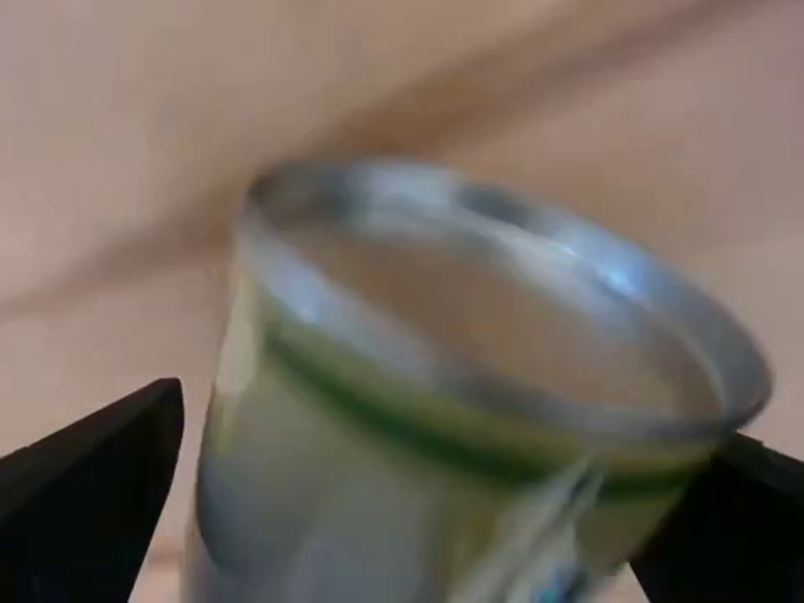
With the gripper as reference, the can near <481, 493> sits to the right.
